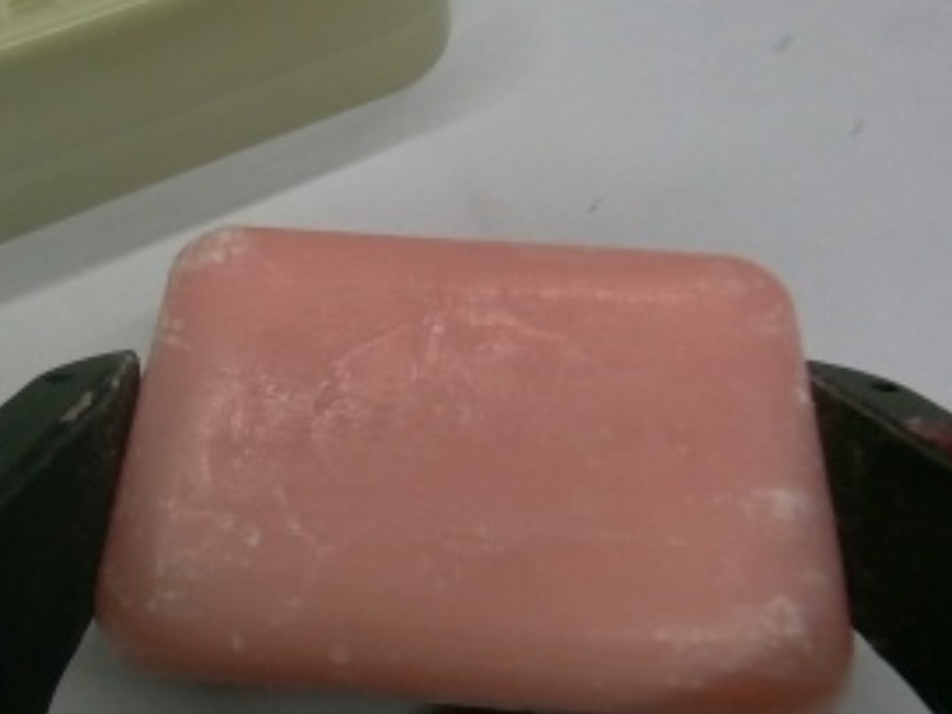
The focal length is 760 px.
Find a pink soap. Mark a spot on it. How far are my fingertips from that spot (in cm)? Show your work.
Where the fingertips would meet: pixel (446, 400), depth ≈ 11.4 cm
Pink soap: pixel (470, 502), depth ≈ 7.3 cm
Forward = object depth - fingertip depth = 7.3 - 11.4 = -4.1 cm
Right of the fingertips ≈ -0.1 cm
Down from the fingertips ≈ 0.7 cm
Straight-line distance = √(forward² + right² + down²) = √((-4.1)² + (-0.1)² + 0.7²) = 4.2 cm
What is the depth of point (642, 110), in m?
0.137
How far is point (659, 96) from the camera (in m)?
0.138
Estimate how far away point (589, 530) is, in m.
0.071
